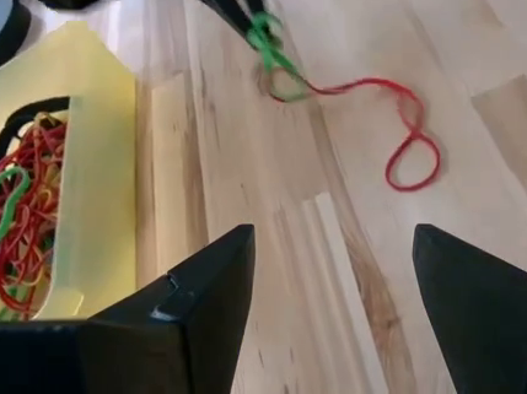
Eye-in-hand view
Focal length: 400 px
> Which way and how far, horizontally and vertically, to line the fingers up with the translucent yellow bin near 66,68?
left: 22.8 cm, up: 2.6 cm
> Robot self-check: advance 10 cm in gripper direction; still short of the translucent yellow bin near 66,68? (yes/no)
yes
